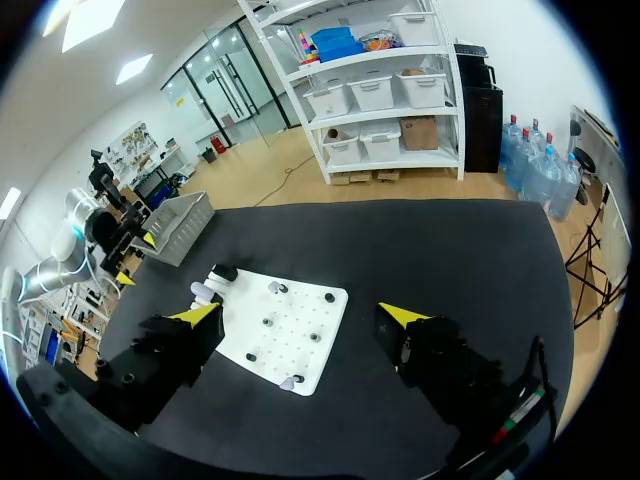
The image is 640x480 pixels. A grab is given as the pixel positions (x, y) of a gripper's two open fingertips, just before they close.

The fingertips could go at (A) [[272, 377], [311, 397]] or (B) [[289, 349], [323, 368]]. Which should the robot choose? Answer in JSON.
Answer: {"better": "A", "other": "misses"}

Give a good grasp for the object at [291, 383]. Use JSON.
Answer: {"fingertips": [[283, 374], [305, 389]]}

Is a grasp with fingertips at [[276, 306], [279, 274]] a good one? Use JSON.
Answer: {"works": true}

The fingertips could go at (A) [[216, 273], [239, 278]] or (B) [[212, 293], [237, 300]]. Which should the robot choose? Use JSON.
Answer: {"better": "A", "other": "misses"}

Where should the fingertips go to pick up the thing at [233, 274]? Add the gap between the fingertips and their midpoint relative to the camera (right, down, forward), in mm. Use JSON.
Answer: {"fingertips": [[219, 288], [234, 261]], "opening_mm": 65, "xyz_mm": [-158, 82, 393]}

